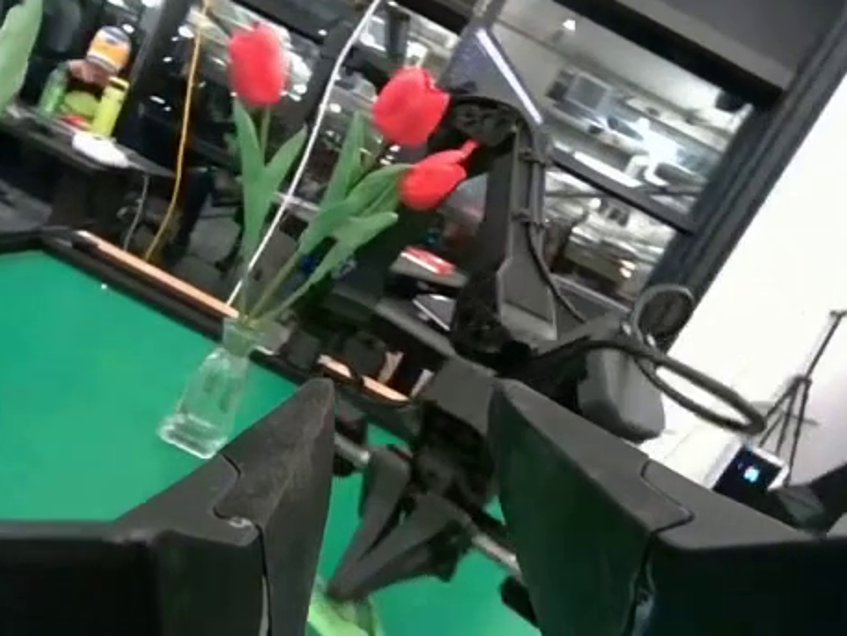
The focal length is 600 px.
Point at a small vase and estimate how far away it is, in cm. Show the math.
Pixel: (196, 429)
Endpoints: (183, 449), (258, 330)
Apparent span = √((258 − 183)² + (449 − 330)²) = 141 px
Physical span ≈ 11.8 cm
Distance from the camera = focal length × physical span ÷ apparent span = 600 × 11.8 ÷ 141 = 50.2 cm
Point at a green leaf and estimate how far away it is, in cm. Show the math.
Pixel: (348, 165)
Endpoints: (334, 204), (363, 124)
Apparent span = √((363 − 334)² + (204 − 124)²) = 85 px
Physical span ≈ 5.8 cm
Distance from the camera = focal length × physical span ÷ apparent span = 600 × 5.8 ÷ 85 = 40.9 cm
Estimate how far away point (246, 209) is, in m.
0.43
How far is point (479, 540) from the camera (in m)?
0.34
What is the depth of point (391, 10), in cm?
343.9
